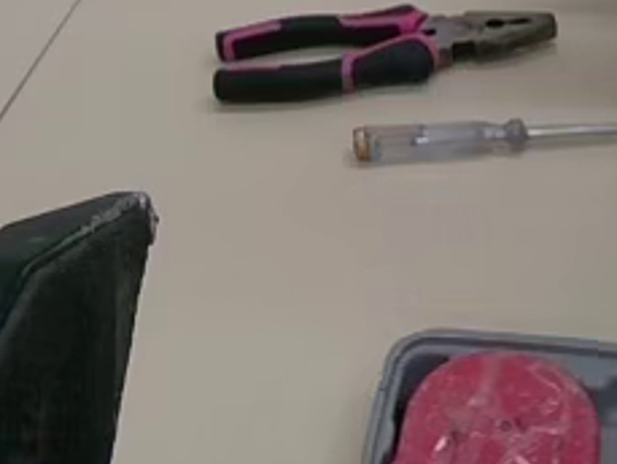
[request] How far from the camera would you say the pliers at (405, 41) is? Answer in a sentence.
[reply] From the look of it, the pliers at (405, 41) are 46.9 cm from the camera.
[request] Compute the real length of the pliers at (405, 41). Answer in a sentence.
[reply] Measured end to end, the pliers at (405, 41) are approximately 14.9 cm.
